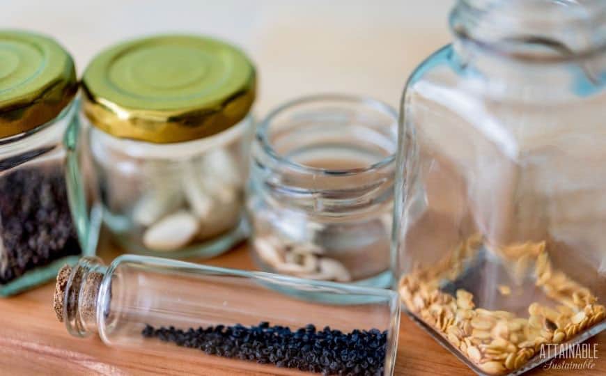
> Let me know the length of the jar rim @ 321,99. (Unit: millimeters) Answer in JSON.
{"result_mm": 37}
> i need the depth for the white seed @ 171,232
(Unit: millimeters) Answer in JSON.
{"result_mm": 320}
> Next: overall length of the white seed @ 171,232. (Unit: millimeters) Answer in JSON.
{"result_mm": 16}
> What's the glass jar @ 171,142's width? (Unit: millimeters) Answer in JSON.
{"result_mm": 45}
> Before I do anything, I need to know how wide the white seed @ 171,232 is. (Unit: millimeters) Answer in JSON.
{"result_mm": 9}
